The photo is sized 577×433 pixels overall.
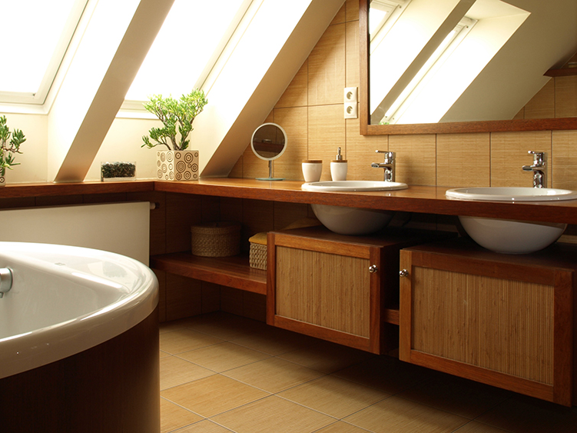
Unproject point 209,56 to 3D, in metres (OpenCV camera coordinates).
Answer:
(-0.45, -0.90, 3.47)

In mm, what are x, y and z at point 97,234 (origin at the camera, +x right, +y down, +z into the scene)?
(-965, 93, 3093)

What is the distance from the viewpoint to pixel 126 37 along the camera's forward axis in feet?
8.63

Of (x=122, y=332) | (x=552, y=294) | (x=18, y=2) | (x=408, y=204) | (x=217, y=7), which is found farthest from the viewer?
(x=217, y=7)

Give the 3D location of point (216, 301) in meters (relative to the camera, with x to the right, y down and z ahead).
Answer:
(-0.45, 0.53, 3.85)

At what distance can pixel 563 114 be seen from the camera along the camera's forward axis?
7.57 feet

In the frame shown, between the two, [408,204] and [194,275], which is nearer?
[408,204]

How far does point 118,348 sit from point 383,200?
1.21 metres

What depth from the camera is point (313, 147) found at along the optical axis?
10.7ft

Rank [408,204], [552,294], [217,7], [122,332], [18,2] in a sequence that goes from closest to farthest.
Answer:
[122,332] < [552,294] < [408,204] < [18,2] < [217,7]

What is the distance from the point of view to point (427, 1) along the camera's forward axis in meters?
2.74

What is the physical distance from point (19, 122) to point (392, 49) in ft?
6.08

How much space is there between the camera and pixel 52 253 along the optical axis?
6.62 feet

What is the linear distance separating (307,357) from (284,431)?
0.81 meters

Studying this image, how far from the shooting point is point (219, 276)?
3.06m

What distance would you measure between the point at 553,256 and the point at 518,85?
2.48ft

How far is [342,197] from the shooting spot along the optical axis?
7.61ft

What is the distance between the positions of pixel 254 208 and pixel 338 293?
1309mm

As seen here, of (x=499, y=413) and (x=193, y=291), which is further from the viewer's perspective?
(x=193, y=291)

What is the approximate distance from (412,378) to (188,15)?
225 centimetres

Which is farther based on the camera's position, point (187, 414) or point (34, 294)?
point (187, 414)

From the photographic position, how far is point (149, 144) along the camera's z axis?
3.37 metres

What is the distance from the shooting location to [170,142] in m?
3.67
